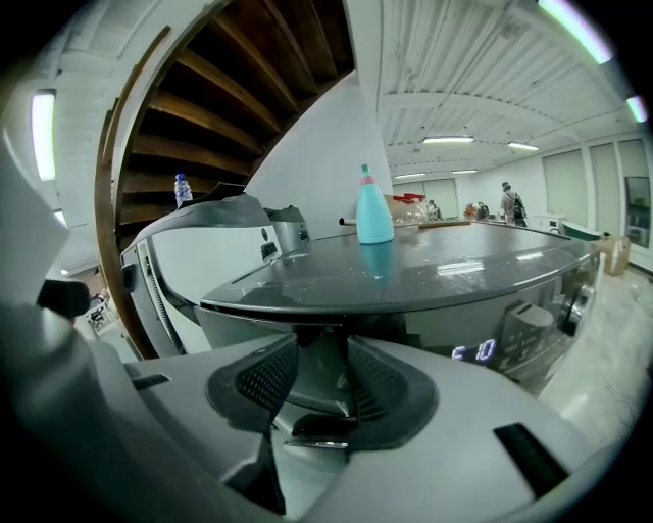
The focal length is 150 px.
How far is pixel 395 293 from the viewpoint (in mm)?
110

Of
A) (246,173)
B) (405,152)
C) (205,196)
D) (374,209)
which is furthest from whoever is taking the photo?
(405,152)

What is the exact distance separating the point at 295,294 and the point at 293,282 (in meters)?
0.024

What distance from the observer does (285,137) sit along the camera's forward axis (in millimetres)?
1362

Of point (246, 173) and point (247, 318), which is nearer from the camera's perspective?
point (247, 318)

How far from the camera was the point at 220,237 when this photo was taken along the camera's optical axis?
395 millimetres

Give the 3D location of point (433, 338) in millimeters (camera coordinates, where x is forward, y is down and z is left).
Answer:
(90, 57, -76)

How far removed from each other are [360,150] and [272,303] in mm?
1728

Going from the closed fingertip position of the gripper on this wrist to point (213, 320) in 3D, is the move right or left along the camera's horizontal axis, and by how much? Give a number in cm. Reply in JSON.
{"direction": "left", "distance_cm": 11.2}

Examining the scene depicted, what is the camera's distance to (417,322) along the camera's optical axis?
0.301 ft

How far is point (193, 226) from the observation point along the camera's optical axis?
348 millimetres

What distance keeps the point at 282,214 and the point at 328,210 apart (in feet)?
1.888

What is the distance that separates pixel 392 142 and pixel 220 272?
4.266 metres

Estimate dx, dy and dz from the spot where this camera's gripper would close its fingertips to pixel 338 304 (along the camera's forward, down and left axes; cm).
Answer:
(0.6, -1.9, -1.6)

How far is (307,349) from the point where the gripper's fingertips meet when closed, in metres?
0.019

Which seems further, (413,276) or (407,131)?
(407,131)

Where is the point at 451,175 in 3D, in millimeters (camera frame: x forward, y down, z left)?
(3834, -2736, -4074)

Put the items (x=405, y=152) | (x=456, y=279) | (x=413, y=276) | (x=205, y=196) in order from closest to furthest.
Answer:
(x=456, y=279)
(x=413, y=276)
(x=205, y=196)
(x=405, y=152)

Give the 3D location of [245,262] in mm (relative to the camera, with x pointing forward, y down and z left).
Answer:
(454, 10, 257)

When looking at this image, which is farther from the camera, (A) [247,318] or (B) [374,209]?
(B) [374,209]

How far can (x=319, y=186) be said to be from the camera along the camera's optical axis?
1.491 metres

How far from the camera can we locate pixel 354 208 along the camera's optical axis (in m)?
1.519

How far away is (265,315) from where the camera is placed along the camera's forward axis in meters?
0.118

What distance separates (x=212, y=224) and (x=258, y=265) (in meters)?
0.199

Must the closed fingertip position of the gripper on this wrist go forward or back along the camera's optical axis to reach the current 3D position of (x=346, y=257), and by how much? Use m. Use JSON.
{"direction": "forward", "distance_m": 0.096}

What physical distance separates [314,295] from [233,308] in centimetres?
8.1

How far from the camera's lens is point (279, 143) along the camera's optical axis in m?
1.387
